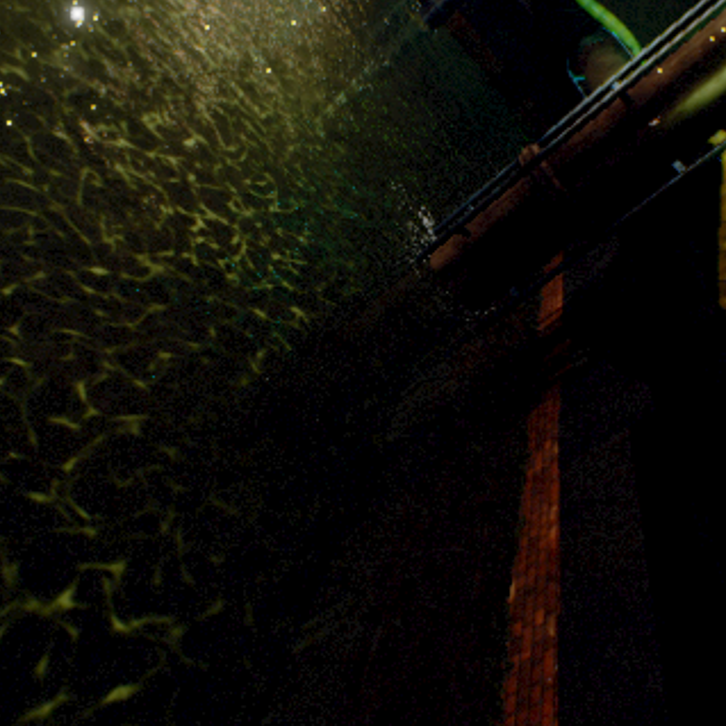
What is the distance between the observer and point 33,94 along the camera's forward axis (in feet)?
37.6

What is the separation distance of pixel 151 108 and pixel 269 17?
8822 millimetres

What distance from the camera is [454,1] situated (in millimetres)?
17837

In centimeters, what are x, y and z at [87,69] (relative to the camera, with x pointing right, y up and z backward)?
(-484, 522, -1291)

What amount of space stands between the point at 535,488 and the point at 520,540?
0.64 m

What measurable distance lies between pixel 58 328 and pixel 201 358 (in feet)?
6.84

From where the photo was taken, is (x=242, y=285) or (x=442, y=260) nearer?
(x=442, y=260)

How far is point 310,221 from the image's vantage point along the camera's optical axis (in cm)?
1622

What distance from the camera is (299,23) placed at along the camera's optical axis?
71.0 feet

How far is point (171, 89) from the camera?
15031 millimetres

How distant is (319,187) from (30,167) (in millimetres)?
8309

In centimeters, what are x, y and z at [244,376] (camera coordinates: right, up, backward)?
(-177, -17, -1125)

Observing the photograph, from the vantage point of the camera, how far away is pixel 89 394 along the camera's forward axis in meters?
9.31

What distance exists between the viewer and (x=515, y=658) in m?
4.98

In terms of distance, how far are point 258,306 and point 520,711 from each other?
926 cm

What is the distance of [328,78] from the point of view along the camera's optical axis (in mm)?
21593

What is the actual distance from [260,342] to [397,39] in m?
10.8

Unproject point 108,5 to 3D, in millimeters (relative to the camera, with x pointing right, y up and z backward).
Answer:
(-4935, 6988, -14113)

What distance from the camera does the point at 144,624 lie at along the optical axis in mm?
7627
